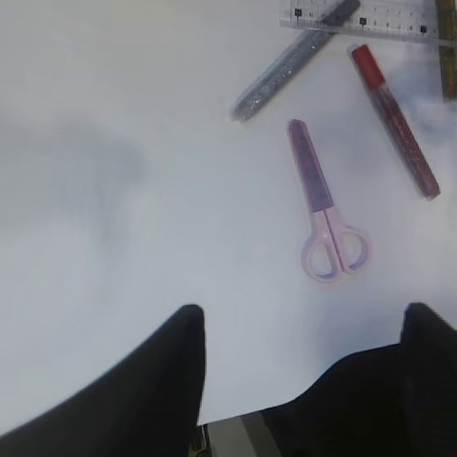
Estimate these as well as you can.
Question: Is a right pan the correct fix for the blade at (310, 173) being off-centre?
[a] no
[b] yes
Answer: b

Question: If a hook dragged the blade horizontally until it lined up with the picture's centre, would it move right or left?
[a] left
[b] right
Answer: a

